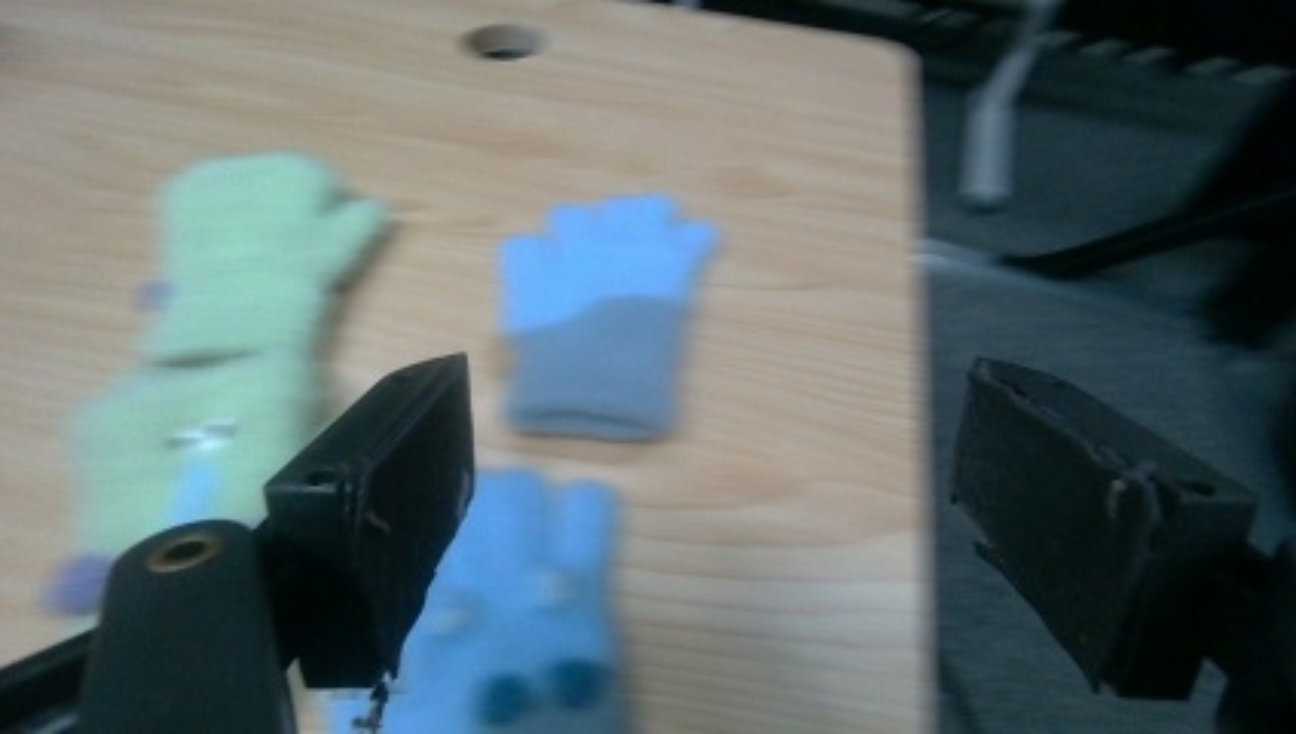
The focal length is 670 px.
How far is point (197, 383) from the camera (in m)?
0.203
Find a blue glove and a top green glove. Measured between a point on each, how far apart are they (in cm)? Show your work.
Blue glove: pixel (600, 276), depth ≈ 26.6 cm
Top green glove: pixel (267, 237), depth ≈ 25.6 cm
Offset across the image ≈ 12.9 cm
Depth offset = 26.6 - 25.6 = 1.0 cm
Distance = √(offset across the image² + depth offset²) = √(12.9² + 1.0²) = 12.9 cm
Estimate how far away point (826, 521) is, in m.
0.215
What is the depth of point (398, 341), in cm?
25.3
